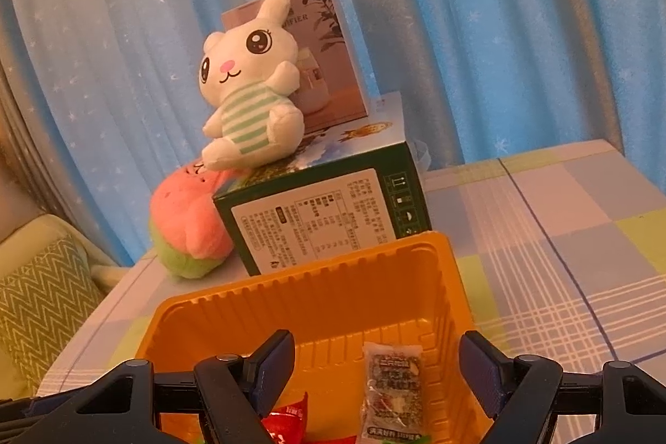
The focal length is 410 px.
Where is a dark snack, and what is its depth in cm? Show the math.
Position in the image: (392, 388)
Edges: (363, 397), (422, 400)
Size in pixels = sqrt((422 - 363)^2 + (400 - 397)^2) = 59 px
Real size ≈ 3.8 cm
Distance = focal length * real size / size in pixels = 410 * 3.8 / 59 = 26.4 cm
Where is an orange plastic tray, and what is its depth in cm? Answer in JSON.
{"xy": [323, 294], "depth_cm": 33.5}
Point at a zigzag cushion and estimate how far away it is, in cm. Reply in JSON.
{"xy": [36, 294], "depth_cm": 88.6}
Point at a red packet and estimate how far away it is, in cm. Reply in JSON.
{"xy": [284, 427], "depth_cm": 24.5}
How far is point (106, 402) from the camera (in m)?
0.069
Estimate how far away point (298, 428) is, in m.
0.243
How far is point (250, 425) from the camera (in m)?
0.066
